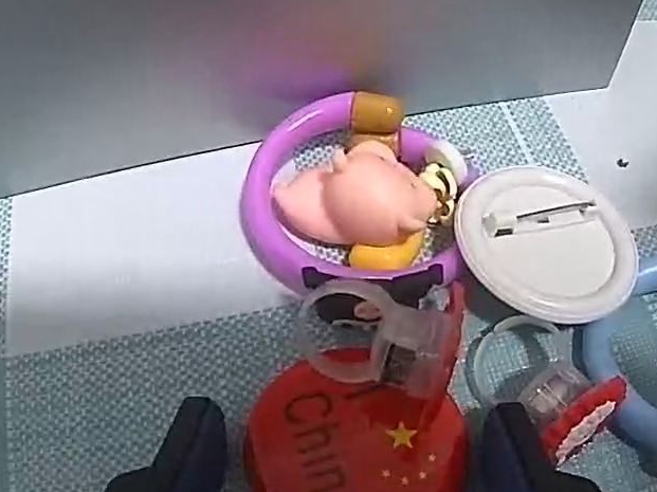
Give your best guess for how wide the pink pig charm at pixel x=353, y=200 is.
26 millimetres
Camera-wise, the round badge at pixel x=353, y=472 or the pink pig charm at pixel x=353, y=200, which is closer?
the round badge
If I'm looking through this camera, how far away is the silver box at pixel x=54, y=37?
116 millimetres
